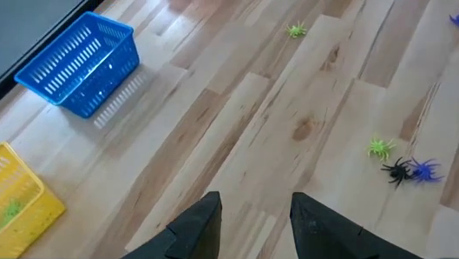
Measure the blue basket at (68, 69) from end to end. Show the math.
True size ~ 17.0 cm
Edges: (47, 101), (123, 24)
Apparent size = sqrt((123 - 47)**2 + (101 - 24)**2) = 108 px
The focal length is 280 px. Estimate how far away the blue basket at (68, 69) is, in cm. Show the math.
Distance from the camera = focal length * true size / apparent size = 280 * 17.0 / 108 = 44.1 cm
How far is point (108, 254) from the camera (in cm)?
31.3
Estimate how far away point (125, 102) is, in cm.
41.5
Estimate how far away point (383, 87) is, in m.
0.348
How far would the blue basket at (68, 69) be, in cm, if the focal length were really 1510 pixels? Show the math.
Distance from the camera = focal length * true size / apparent size = 1510 * 17.0 / 108 = 237.7 cm
